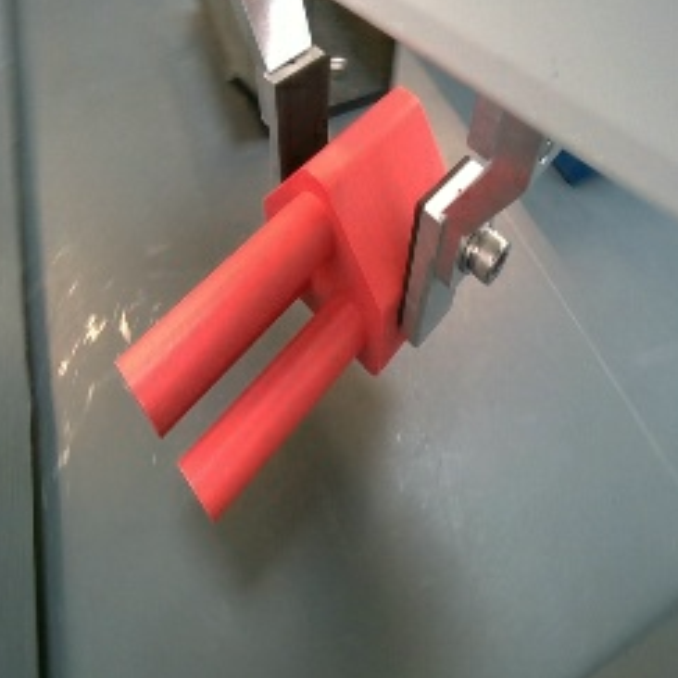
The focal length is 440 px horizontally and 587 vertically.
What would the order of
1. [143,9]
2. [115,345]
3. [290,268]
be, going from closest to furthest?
[290,268] < [115,345] < [143,9]

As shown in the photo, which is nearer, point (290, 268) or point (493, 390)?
point (290, 268)

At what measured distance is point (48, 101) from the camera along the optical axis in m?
0.270

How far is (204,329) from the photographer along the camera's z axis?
0.112 m

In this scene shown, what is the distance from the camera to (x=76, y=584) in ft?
0.521

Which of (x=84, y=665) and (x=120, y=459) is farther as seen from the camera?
(x=120, y=459)

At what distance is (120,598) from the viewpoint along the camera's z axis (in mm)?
158

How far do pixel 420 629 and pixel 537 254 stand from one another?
6.30 inches

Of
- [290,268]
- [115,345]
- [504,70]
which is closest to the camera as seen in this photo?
[504,70]

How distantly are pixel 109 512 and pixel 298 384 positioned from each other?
99mm

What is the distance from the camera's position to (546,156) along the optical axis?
0.101m

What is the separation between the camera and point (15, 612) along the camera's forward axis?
14.2 cm

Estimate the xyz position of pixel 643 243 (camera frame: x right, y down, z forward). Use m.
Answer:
(0.172, -0.041, 0.247)

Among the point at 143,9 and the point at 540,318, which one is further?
the point at 143,9

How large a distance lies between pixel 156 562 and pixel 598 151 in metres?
0.170

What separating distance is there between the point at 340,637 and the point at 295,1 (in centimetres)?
16.3

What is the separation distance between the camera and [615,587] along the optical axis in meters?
0.171

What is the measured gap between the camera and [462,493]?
18.2cm

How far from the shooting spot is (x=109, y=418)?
0.186 meters

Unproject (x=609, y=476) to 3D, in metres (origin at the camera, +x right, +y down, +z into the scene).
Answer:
(0.117, 0.044, 0.189)

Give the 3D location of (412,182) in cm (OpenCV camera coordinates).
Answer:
(2.3, -3.7, 13.8)

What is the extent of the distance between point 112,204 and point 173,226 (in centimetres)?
3.8

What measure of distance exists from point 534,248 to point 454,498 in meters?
0.121
